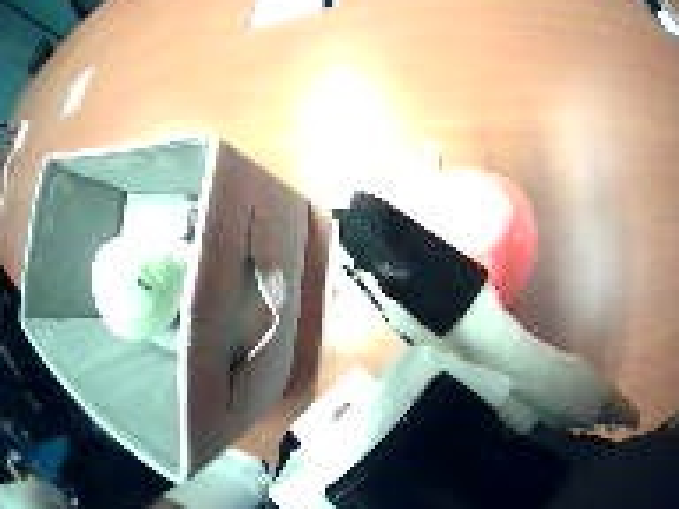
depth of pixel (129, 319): 22.2 cm
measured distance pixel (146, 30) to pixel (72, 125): 36.0 cm
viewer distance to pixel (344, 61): 28.6 cm
